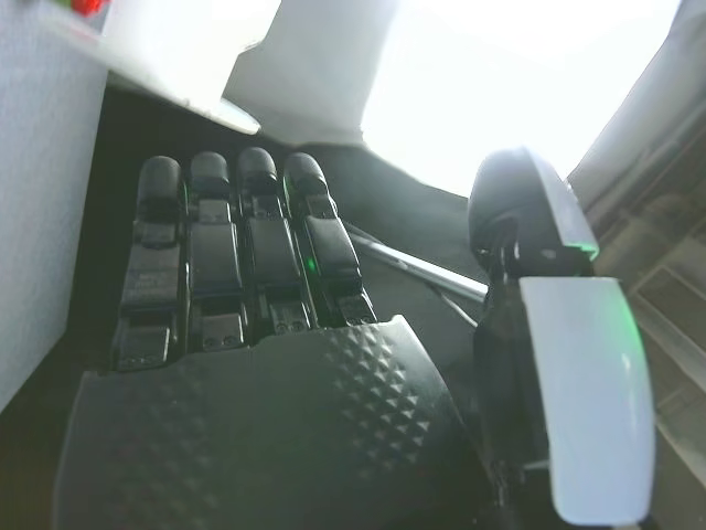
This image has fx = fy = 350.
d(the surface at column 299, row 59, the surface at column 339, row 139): 0.140 m
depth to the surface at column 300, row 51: 0.490 m
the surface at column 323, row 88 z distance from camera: 0.531 m
